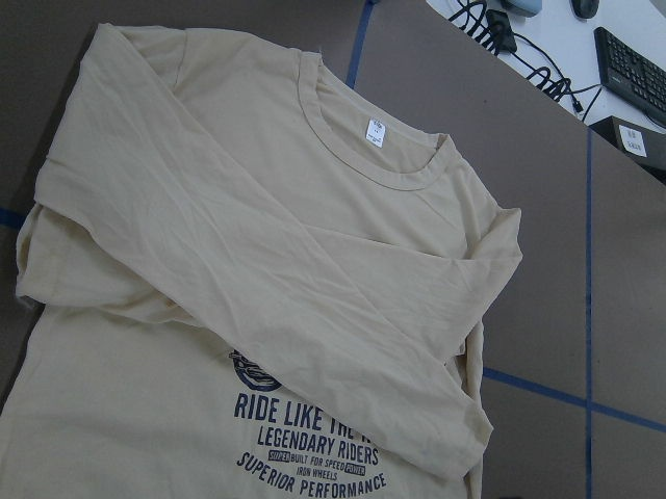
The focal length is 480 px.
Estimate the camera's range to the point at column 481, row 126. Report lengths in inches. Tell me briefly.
22.8 in from the camera.
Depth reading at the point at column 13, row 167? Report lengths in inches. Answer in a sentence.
I'd estimate 12.1 in.
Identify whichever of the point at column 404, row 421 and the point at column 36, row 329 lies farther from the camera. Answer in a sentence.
The point at column 404, row 421 is deeper.
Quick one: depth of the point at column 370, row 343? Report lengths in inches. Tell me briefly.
Roughly 16.4 in.
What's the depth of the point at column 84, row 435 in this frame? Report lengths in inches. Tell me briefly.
Roughly 11.5 in from the viewpoint.
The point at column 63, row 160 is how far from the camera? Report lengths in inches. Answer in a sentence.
It's about 12.7 in away.
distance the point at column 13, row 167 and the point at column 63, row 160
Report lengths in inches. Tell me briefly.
Looks like 1.2 in.
